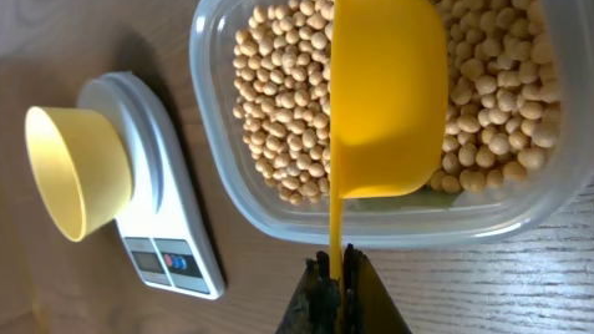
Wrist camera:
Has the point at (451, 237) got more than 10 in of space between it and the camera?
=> No
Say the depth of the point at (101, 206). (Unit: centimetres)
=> About 34.0 cm
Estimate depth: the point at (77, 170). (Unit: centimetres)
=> About 31.9 cm
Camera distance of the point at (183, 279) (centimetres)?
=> About 39.6 cm
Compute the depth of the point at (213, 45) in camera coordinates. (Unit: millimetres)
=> About 189 mm
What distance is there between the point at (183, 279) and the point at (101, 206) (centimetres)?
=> About 10.7 cm
